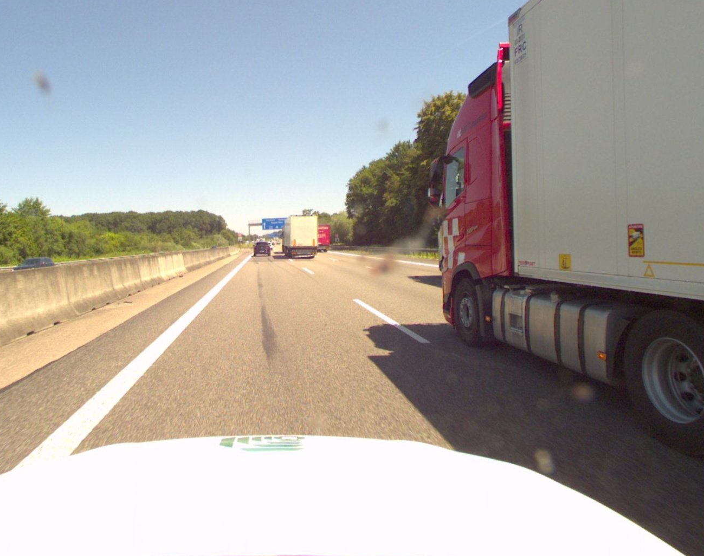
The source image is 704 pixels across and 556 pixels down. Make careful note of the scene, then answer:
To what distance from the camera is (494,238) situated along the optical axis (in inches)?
279

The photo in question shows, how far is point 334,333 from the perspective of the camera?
29.0 ft

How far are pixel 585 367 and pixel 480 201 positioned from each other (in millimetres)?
2722

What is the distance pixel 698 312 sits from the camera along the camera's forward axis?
4797 mm

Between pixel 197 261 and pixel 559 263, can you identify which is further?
pixel 197 261

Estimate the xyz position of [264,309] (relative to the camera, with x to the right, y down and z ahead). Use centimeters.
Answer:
(-205, 71, 1184)

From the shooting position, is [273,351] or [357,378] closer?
[357,378]

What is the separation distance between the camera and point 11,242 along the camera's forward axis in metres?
70.3

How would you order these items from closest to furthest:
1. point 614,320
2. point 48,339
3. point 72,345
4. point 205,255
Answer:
1. point 614,320
2. point 72,345
3. point 48,339
4. point 205,255

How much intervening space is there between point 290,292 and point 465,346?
8.82 meters

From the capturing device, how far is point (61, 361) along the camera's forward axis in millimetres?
6357

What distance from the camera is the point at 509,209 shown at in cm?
658

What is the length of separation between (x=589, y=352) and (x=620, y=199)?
144cm

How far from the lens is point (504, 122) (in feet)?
22.0

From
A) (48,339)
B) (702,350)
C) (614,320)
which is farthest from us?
(48,339)

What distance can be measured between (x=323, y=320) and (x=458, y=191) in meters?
4.00

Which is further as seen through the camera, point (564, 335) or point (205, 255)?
point (205, 255)

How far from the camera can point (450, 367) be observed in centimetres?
665

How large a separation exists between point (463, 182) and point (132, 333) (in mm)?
5873

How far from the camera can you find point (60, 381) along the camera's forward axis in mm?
5435

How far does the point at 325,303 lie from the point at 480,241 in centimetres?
625

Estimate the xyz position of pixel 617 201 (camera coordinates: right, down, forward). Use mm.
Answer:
(2099, -638, 4747)

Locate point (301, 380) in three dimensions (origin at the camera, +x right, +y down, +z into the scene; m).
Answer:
(-0.60, 1.11, 5.90)
